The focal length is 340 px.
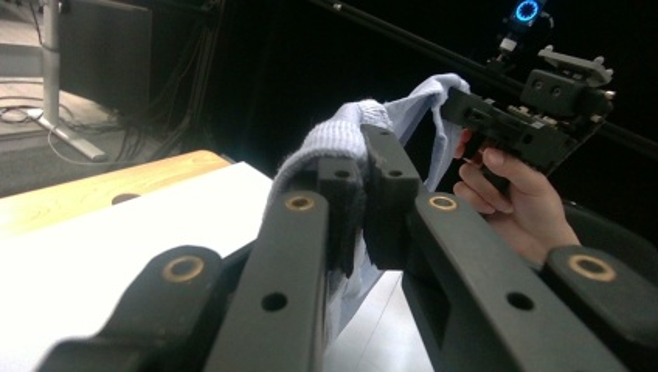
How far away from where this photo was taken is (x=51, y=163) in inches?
57.61

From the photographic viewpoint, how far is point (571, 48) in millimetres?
1026

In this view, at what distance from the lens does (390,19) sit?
3.934 ft

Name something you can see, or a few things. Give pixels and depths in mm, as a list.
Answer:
- cloth (349, 132): 107 mm

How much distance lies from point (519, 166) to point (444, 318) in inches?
9.48

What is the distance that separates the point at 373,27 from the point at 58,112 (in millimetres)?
1589

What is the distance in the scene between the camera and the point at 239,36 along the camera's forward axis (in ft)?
4.923

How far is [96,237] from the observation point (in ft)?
1.356

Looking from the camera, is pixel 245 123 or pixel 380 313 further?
pixel 245 123

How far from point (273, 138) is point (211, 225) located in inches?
43.24

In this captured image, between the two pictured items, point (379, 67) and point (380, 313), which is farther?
point (379, 67)

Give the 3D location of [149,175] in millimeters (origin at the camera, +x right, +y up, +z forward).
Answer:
(-318, 18, 595)

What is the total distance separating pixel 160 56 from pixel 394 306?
5.447 ft

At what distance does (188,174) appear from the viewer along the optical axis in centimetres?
64.4

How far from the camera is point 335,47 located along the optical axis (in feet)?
4.340

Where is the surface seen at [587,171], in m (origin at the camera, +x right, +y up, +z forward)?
(0.835, 0.048, 1.078)

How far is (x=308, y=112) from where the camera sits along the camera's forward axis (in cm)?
145.5

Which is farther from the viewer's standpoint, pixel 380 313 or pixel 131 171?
pixel 131 171
